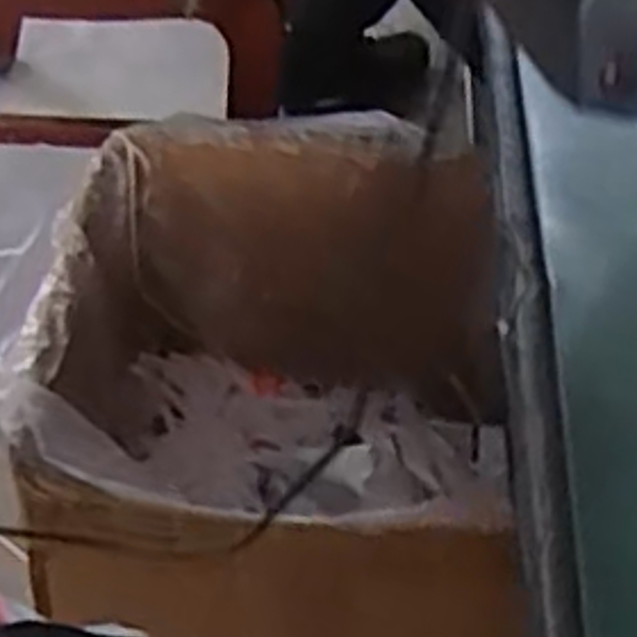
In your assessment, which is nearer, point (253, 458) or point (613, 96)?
point (613, 96)

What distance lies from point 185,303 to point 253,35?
0.895ft

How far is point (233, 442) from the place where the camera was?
113.3 centimetres

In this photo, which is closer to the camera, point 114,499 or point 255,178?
point 114,499

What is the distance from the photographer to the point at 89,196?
37.88 inches

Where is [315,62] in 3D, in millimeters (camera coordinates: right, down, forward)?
(-5, -354, 1726)

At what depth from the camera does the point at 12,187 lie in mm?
1518

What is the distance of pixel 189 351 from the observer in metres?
1.20

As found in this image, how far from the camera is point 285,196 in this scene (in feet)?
3.40

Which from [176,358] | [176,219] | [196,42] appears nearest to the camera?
[176,219]

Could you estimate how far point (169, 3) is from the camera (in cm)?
119.3

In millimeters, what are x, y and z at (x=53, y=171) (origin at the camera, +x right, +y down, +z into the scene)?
(-316, -176, 1513)

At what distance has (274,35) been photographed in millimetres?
1203

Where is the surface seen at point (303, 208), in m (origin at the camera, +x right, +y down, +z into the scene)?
(-0.012, -0.092, 1.048)

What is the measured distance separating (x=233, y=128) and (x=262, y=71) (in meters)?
0.25

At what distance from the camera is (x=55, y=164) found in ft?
4.97

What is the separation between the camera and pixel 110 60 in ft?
5.89

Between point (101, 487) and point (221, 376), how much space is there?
42.2cm

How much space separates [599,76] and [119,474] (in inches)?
22.92

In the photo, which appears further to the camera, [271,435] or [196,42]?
[196,42]

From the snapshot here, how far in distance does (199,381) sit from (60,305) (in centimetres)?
33.2

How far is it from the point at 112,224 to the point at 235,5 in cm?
31.9

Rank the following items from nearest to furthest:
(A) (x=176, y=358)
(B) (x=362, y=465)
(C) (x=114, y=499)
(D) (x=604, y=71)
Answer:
(D) (x=604, y=71)
(C) (x=114, y=499)
(B) (x=362, y=465)
(A) (x=176, y=358)
